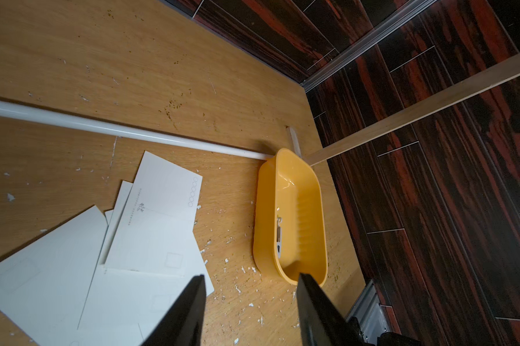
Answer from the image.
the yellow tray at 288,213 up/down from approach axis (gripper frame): down by 19 cm
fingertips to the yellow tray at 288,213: 37 cm
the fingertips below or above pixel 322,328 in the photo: above
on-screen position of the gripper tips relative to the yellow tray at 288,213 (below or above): below
